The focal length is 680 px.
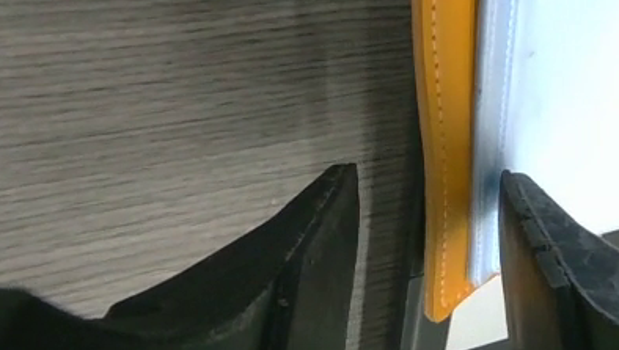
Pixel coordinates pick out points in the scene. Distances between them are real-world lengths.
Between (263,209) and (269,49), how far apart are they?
43 mm

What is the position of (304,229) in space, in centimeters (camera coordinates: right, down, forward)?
(0.0, 0.8, 10.7)

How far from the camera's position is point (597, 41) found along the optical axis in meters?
0.134

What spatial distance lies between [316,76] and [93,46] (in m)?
0.046

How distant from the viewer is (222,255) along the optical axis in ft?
0.329

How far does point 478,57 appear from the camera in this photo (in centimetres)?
12.8

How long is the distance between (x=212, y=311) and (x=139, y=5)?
0.078 metres

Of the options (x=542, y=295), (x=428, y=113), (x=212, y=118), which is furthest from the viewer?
(x=212, y=118)

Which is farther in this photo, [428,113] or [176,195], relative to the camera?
[176,195]

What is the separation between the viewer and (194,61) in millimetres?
145

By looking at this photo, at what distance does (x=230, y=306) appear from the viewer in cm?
7.9

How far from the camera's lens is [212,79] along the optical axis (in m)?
0.148

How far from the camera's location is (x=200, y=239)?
0.565 feet

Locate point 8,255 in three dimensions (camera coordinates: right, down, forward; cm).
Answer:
(-6.2, 1.6, 16.0)

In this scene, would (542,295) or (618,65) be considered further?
(618,65)

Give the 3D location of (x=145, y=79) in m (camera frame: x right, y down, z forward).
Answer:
(-0.032, -0.020, 0.144)

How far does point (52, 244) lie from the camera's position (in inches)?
6.35

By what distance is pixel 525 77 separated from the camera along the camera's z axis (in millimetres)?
133

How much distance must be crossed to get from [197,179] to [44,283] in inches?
1.58

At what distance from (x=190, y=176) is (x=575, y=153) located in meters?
0.089

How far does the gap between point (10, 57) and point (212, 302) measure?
0.257 ft

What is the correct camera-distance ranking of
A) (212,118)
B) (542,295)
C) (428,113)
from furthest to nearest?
(212,118) → (428,113) → (542,295)

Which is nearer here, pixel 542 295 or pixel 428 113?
pixel 542 295
